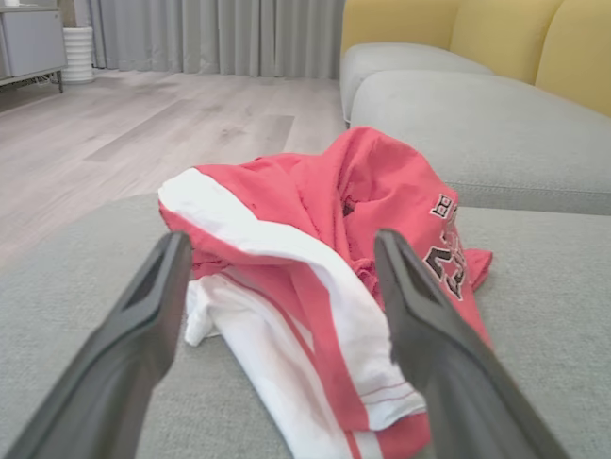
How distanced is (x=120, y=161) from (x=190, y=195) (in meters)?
1.497

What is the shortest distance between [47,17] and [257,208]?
2.805m

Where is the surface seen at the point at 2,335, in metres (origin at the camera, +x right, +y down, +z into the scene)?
(-0.192, 0.068, 0.282)

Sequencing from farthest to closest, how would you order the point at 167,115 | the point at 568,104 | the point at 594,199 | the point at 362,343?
the point at 167,115 > the point at 568,104 > the point at 594,199 > the point at 362,343

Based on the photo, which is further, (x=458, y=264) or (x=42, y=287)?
(x=42, y=287)

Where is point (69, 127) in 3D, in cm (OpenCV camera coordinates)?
(-107.3, -46.5, 201.0)

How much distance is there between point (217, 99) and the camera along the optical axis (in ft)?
8.821

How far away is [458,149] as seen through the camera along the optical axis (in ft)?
2.415

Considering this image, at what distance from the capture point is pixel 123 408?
6.6cm

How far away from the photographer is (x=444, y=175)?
685mm

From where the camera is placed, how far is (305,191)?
0.925 ft

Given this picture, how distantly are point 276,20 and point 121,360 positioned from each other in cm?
372.8

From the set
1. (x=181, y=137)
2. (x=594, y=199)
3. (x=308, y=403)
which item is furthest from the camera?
(x=181, y=137)

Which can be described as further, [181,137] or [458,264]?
[181,137]

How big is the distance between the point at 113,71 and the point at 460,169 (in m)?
3.580

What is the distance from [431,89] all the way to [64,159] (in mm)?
1299

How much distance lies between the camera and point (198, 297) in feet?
0.885

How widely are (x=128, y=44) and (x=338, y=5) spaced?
1675 millimetres

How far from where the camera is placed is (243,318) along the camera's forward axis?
25.9 cm

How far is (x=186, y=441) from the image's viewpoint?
215 millimetres

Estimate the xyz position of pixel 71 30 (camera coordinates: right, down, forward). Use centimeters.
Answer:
(-148.1, -125.7, 276.0)

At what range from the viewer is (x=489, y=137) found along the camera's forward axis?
0.777 meters
